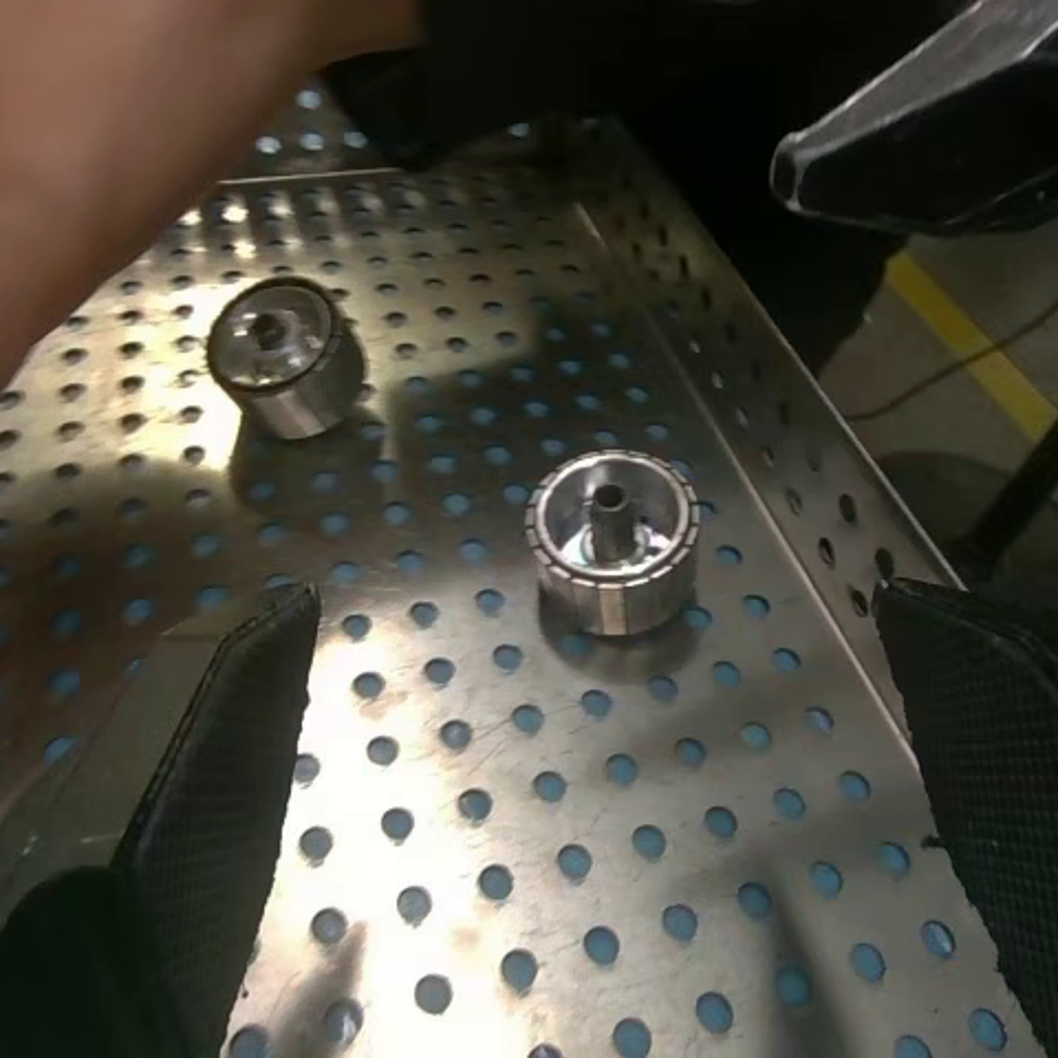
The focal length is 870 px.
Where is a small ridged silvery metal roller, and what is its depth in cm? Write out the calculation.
Location: (613, 516)
Edges: (611, 450), (611, 635)
Size in pixels = 635 - 450 = 185 px
Physical size ≈ 4.0 cm
Distance = focal length * physical size / size in pixels = 870 * 4.0 / 185 = 18.8 cm
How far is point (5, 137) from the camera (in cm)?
15.1
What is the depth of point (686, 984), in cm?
14.6
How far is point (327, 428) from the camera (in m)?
0.222
